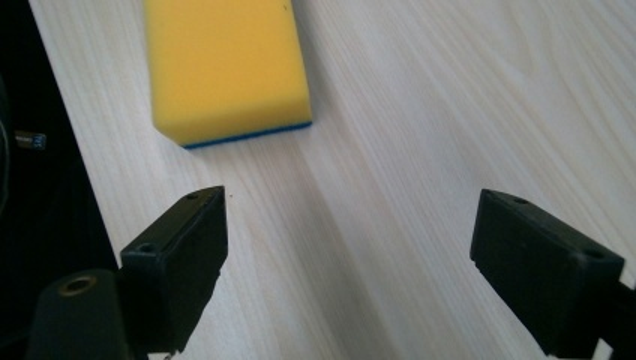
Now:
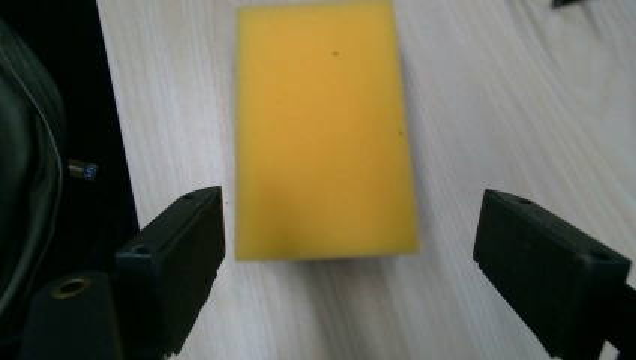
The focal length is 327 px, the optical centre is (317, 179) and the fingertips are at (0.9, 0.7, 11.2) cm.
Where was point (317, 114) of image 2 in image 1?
out of view
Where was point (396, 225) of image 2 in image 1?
[288, 74]
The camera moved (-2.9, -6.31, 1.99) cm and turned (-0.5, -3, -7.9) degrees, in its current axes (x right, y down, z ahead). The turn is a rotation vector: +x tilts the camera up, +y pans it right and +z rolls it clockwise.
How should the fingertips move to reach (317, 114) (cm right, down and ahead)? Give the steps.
Match in image 1: out of view, so can't triangulate
Depth by eye ≈ 13.2 cm
Right of the camera = (x - centre x) * depth / focal length = (317 - 317) * 13.2 / 327 = 0.0 cm
Down from the camera = (y - centre y) * depth / focal length = (114 - 179) * 13.2 / 327 = -2.6 cm
Offset = (right, down, depth) - fingertips = (0.0, -2.6, 13.2) - (0.9, 0.7, 11.2) = (-0.9, -3.3, 2.0) cm
Between the fingers? no
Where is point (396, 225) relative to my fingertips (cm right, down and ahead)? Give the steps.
Match in image 1: (288, 74)
Lens distortion: small
Corrected for the turn = (288, 74) rotated by (0.5, 3, 7.9) degrees = (320, 69)
Parallax in y = 69 - 225 = -156 px
Pixels from centre = 69 - 179 = -110 px
Depth = (focal length * move down - pixels from centre * move ahead) / parallax = (327 * (-6.31) - (-110) * 1.99) / (-156) = (-2063.37 - (-218.9)) / (-156) = -1844.47 / (-156) = 11.8 cm
Right of the camera = (x - centre x) * depth / focal length = (396 - 317) * 11.8 / 327 = 2.9 cm
Down from the camera = (y - centre y) * depth / focal length = (225 - 179) * 11.8 / 327 = 1.7 cm
Offset = (right, down, depth) - fingertips = (2.9, 1.7, 11.8) - (0.9, 0.7, 11.2) = (2.0, 1.0, 0.6) cm
Between the fingers? maybe
